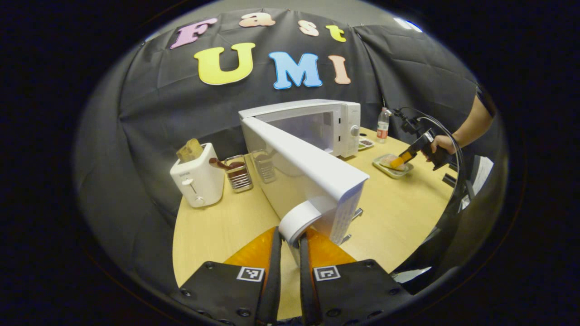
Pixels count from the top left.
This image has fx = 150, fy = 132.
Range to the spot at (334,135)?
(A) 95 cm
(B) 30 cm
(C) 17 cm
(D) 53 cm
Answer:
D
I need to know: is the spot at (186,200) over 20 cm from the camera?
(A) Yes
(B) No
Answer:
A
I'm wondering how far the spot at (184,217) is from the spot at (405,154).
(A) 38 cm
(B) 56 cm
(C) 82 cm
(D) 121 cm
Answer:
C
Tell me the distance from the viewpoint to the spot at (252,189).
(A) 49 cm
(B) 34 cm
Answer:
A
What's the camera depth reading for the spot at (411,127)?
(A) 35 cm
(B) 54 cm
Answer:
A
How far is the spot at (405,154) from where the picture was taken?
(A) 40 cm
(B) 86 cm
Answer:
A
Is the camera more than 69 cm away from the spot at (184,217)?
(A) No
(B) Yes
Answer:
A
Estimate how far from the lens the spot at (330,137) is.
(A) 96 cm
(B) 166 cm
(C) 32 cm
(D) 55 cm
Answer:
D
